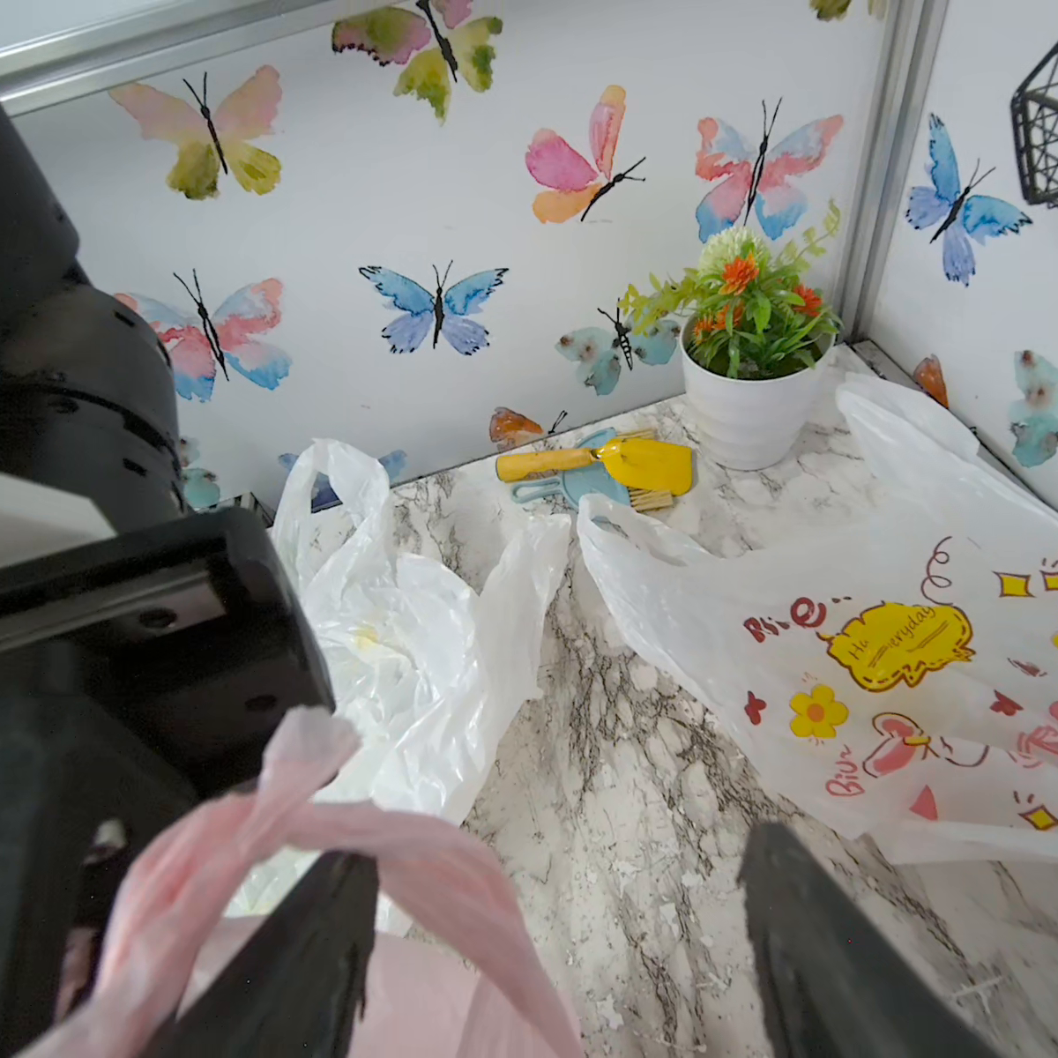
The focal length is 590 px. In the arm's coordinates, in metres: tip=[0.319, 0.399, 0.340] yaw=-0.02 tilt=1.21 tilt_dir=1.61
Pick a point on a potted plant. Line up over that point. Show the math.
Potted plant: at (761, 332)
Where the gripper would land: (630, 1039)
Error right in the image ≈ 0.141 m
Error up in the image ≈ 0.385 m
Image right, in the arm's axes = (cos(yaw), sin(yaw)) = (cos(-0.02), sin(-0.02)) = (1.000, -0.020)
Image up, in the arm's axes = (-sin(yaw), cos(yaw)) = (0.020, 1.000)
Move = error right × image right + error up × image up = 0.141 × (1.000, -0.020) + 0.385 × (0.020, 1.000) = (0.149, 0.382) m
New position = tip + move = (0.319, 0.399) + (0.149, 0.382) = (0.468, 0.781) m
Length of the move = √(0.149² + 0.382²) = 0.410 m
Already lined up (within 0.02 m)? 0.410 ≥ 0.02, so no
